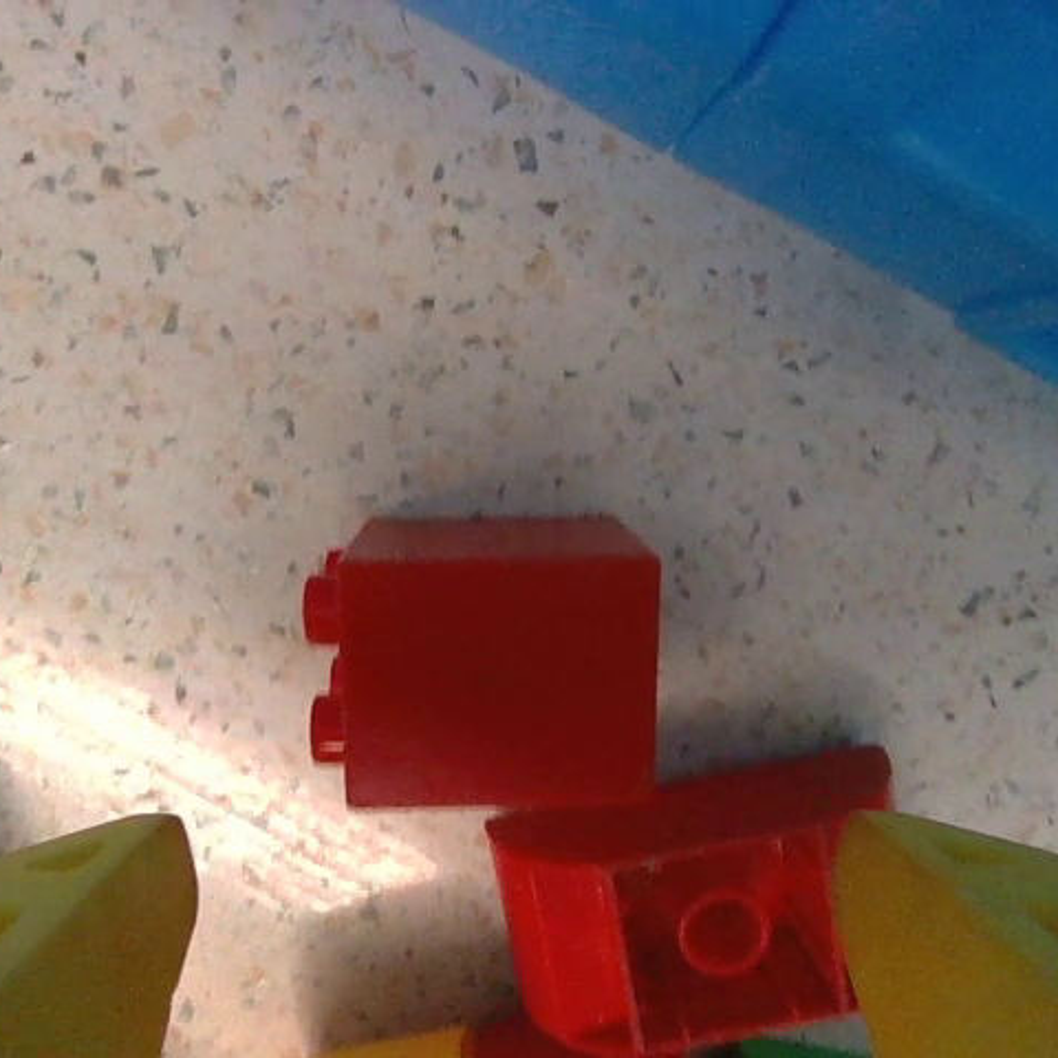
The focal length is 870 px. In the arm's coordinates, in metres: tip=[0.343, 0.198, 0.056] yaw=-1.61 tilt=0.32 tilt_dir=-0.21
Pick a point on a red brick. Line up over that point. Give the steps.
Red brick: at (486, 664)
Spot straight below the gripper: (505, 801)
Offset right in the picture ~ -0.002 m
Offset up in the picture ~ 0.018 m
Picture right, in the arm's axes = (cos(yaw), sin(yaw)) = (cos(-1.61), sin(-1.61)) = (-0.039, -0.999)
Picture up, in the arm's axes = (-sin(yaw), cos(yaw)) = (0.999, -0.039)
Move = offset right * picture right + offset up * picture up = -0.002 * (-0.039, -0.999) + 0.018 * (0.999, -0.039) = (0.018, 0.001) m
New position = tip + move = (0.343, 0.198) + (0.018, 0.001) = (0.361, 0.199) m
Length of the move = sqrt(0.018**2 + 0.001**2) = 0.018 m
Lined up to begin with (within 0.02 m)? 0.018 < 0.02, so yes
